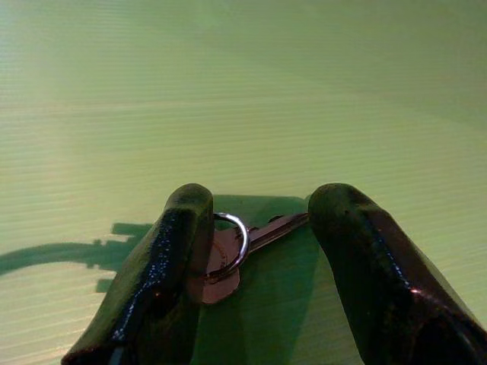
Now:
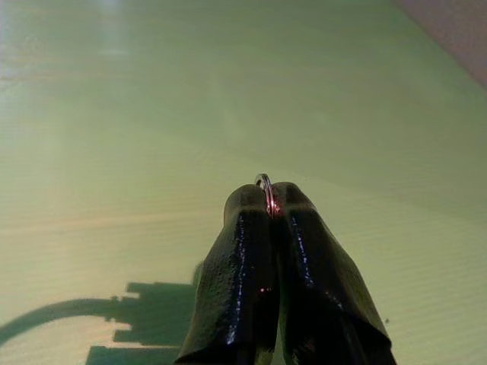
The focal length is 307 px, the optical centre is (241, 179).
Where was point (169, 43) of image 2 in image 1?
out of view
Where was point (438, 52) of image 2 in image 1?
out of view
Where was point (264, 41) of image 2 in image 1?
out of view
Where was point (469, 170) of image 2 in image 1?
out of view
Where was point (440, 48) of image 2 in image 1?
out of view
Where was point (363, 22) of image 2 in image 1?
out of view
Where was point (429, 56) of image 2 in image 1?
out of view
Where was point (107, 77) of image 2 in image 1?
out of view
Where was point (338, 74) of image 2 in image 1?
out of view
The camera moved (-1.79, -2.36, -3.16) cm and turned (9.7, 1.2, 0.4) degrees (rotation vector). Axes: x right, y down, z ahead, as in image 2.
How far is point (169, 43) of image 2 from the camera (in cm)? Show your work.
In image 1: out of view, so can't triangulate
Depth by eye ~ 23.6 cm
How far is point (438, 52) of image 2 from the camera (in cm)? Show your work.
In image 1: out of view, so can't triangulate
Depth by eye ~ 32.0 cm
